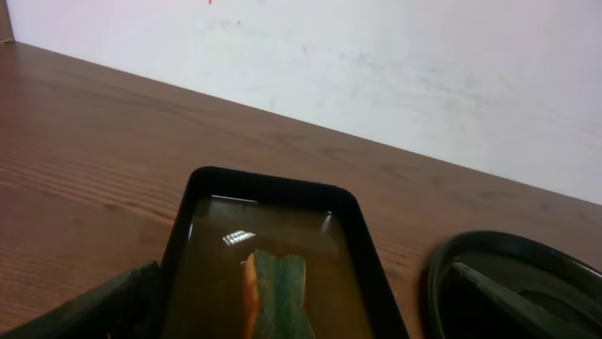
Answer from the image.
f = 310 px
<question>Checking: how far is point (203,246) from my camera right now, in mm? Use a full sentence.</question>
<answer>The camera is separated from point (203,246) by 293mm.</answer>
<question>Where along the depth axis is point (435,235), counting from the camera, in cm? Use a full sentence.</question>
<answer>Seen from the camera, point (435,235) lies at a depth of 41.5cm.</answer>
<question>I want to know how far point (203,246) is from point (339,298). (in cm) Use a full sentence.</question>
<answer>A string stretched from point (203,246) to point (339,298) would measure 13.7cm.</answer>
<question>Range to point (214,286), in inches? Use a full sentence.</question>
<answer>The range from the camera to point (214,286) is 10.2in.</answer>
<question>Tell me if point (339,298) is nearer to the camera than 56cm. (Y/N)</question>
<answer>Y</answer>
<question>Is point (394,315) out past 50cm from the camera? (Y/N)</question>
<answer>N</answer>
